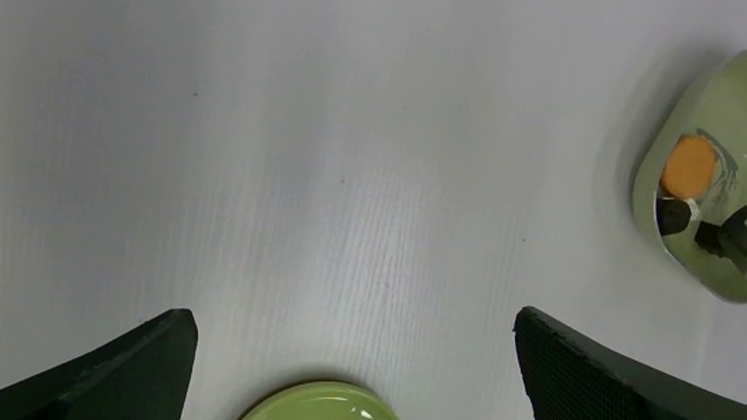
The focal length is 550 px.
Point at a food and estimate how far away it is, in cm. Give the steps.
Location: (686, 176)
Edges: (676, 197), (705, 139)
Apparent size = sqrt((705 - 676)^2 + (197 - 139)^2) = 65 px
Actual size ≈ 4.3 cm
Distance = focal length * actual size / apparent size = 550 * 4.3 / 65 = 36.4 cm
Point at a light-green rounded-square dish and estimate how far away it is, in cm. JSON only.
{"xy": [737, 105], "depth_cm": 36.6}
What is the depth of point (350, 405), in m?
0.312
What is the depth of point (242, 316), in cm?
29.3
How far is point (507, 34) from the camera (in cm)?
31.3
